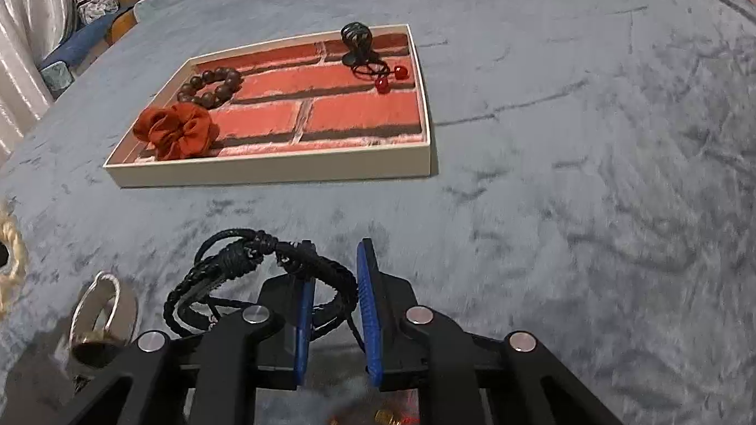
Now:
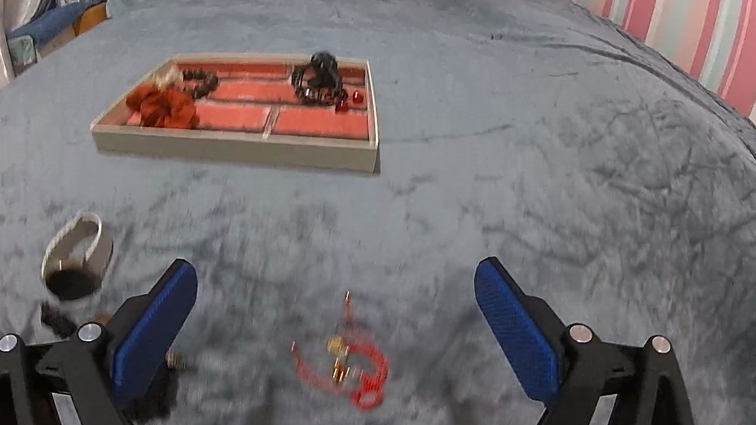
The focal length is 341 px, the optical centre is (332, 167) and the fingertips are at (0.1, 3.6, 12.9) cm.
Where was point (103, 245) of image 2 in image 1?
[124, 307]
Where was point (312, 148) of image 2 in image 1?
[351, 154]
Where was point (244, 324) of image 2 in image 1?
[279, 397]
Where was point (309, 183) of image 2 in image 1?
[351, 198]
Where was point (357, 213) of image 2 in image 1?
[412, 235]
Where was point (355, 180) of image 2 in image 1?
[408, 187]
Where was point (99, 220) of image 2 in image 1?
[116, 279]
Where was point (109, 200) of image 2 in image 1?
[132, 248]
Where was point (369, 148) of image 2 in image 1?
[420, 144]
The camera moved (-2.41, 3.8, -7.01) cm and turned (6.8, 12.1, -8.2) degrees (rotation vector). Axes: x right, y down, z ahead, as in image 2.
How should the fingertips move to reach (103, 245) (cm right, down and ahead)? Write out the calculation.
In image 1: (124, 307)
Lens distortion: too large to triangulate
Estimated depth ≈ 22.1 cm
Right of the camera ≈ -18.2 cm
Down from the camera ≈ 6.2 cm
From the fingertips = (right, down, depth) - fingertips = (-18.2, 6.2, 22.1) - (0.1, 3.6, 12.9) = (-18.3, 2.6, 9.2) cm
Would closing now pinch that exact spot? no
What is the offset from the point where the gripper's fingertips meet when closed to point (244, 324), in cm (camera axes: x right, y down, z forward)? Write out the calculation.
In image 1: (279, 397)
Lens distortion: too large to triangulate
Estimated depth ≈ 20.5 cm
Right of the camera ≈ -5.9 cm
Down from the camera ≈ 10.5 cm
From the fingertips = (right, down, depth) - fingertips = (-5.9, 10.5, 20.5) - (0.1, 3.6, 12.9) = (-6.0, 6.9, 7.6) cm
Would closing now pinch that exact spot? no
